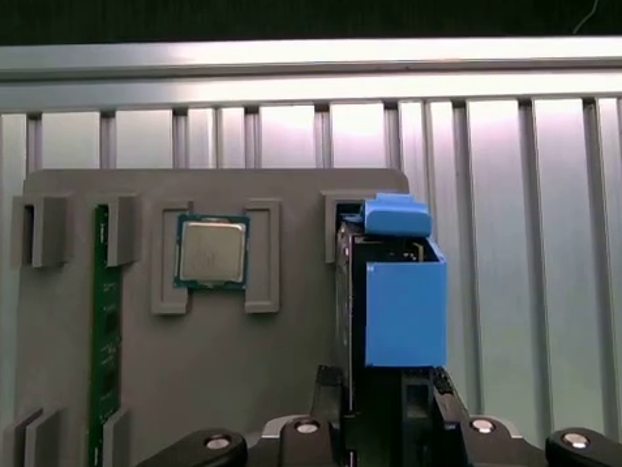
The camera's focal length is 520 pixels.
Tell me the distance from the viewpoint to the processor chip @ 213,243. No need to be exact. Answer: roughly 26cm
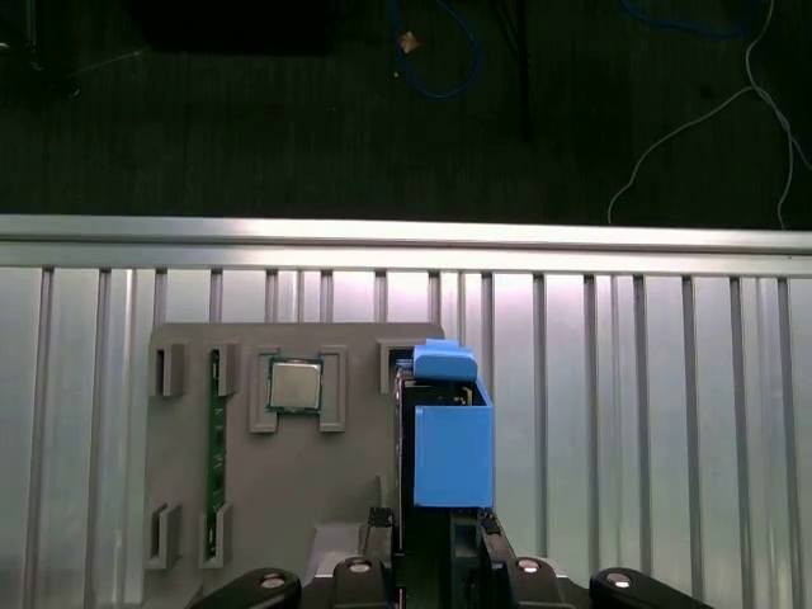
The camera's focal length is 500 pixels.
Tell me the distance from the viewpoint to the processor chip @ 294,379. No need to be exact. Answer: roughly 34cm
